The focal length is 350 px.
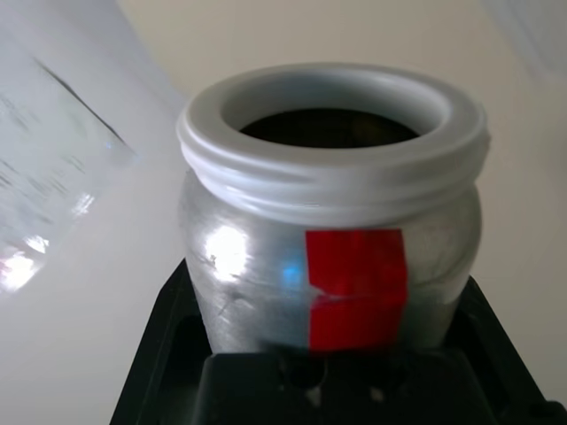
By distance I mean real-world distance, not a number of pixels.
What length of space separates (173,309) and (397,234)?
0.188ft

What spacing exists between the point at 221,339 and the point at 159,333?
0.052 feet

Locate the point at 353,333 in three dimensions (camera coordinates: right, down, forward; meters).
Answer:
(0.012, 0.021, 0.061)

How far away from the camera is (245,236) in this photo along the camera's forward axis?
0.06 m

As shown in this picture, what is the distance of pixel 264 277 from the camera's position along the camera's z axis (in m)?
0.06

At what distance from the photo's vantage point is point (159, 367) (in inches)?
2.86

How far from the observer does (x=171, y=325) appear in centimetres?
8.2

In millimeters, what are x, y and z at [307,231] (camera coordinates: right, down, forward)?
(4, 3, 60)

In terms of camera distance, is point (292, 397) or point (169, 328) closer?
point (292, 397)

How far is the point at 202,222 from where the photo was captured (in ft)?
0.23

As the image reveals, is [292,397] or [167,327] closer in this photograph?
[292,397]

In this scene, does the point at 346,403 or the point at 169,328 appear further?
the point at 169,328

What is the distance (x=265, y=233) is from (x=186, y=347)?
41mm

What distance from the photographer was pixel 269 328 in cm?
6.5

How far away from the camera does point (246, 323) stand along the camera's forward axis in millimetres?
68

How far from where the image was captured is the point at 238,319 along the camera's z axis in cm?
6.8

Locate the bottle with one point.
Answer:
(333, 221)
